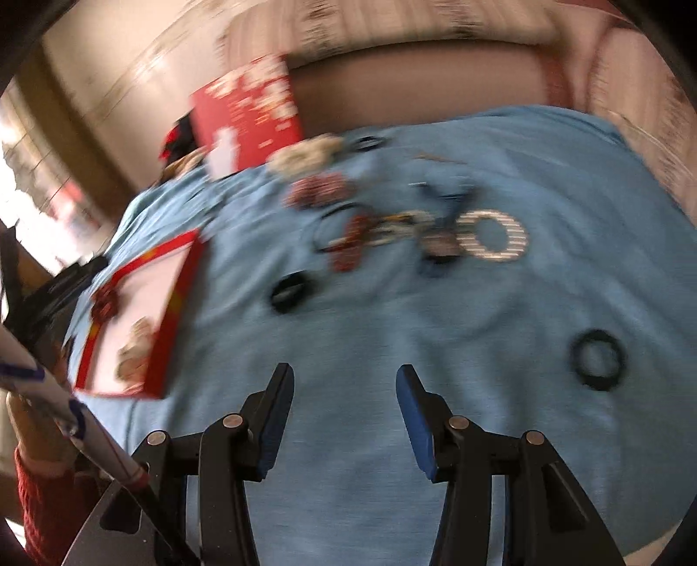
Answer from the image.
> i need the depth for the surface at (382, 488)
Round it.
14 cm
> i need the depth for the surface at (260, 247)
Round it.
32 cm
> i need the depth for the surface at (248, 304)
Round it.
28 cm
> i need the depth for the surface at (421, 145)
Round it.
36 cm
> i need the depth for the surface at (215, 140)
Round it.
46 cm
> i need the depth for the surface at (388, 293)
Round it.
23 cm
